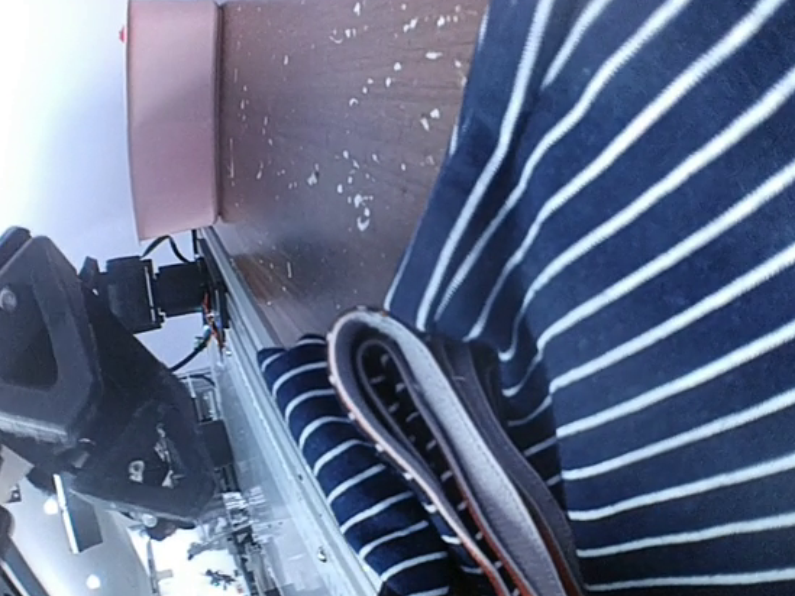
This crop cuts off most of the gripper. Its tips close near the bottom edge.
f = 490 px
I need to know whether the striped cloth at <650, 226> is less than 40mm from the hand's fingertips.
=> no
